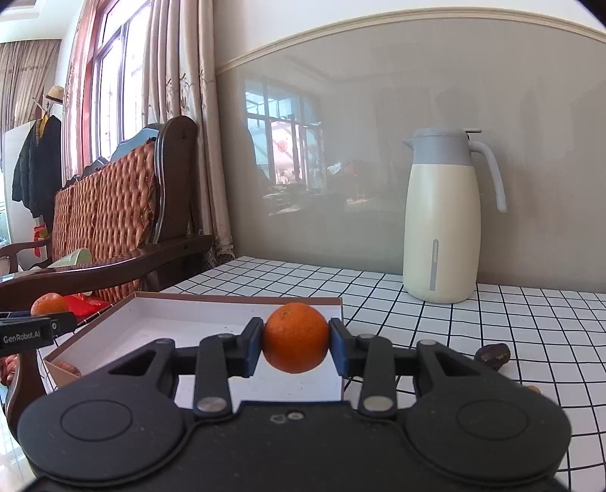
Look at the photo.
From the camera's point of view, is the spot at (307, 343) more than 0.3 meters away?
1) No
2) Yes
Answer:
1
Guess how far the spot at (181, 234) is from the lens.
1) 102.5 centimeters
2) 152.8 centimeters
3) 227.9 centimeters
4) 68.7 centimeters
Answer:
4
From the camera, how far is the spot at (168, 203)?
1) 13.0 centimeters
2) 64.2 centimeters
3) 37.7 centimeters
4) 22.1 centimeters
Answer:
2
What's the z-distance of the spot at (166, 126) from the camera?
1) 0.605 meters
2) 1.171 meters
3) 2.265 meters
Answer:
1
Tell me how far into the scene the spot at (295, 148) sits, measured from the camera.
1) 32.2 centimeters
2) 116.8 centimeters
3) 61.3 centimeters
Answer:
3
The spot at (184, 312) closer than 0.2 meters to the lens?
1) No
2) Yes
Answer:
1
